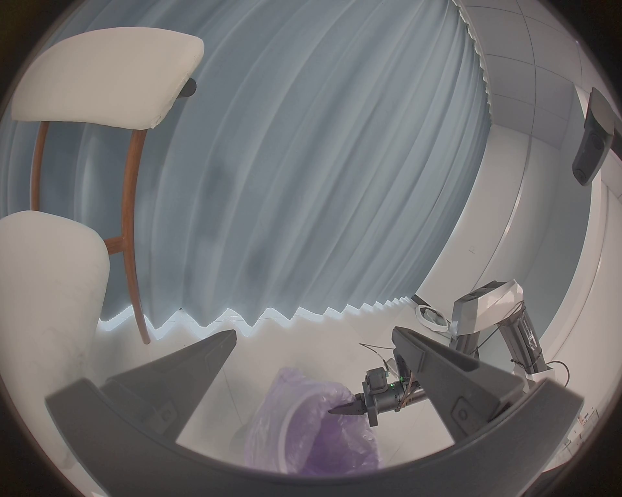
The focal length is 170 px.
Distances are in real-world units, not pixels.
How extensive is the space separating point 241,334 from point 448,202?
5.814 ft

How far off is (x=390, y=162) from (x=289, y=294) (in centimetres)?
75.2

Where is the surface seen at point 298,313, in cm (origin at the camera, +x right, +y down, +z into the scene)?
(-6.9, 36.6, 93.2)

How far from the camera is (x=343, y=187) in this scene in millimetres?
620

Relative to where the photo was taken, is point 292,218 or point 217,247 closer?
point 217,247

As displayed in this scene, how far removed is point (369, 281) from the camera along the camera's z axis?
1089 millimetres

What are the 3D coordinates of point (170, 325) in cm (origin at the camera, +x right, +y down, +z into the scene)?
(-53.7, 29.1, 49.6)

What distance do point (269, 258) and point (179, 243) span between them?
29.1 cm

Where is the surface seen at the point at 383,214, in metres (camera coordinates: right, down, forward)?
(0.351, -0.170, 0.757)

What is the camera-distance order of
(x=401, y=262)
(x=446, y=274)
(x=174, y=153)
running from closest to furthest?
(x=174, y=153) → (x=401, y=262) → (x=446, y=274)

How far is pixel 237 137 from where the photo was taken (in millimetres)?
349

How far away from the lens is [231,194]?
383mm

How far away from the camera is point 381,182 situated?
674mm

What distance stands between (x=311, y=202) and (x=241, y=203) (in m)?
0.20

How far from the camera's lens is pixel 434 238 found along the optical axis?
1.37 meters

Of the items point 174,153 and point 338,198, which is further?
point 338,198

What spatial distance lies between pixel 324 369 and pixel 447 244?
2.05m

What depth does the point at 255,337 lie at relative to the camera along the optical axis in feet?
2.15

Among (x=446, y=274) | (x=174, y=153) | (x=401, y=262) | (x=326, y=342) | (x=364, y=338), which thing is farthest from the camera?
(x=446, y=274)

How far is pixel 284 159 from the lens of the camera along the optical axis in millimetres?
488

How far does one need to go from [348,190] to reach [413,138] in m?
0.44

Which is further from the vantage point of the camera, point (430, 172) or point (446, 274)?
point (446, 274)

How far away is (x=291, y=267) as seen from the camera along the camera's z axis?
0.74 metres
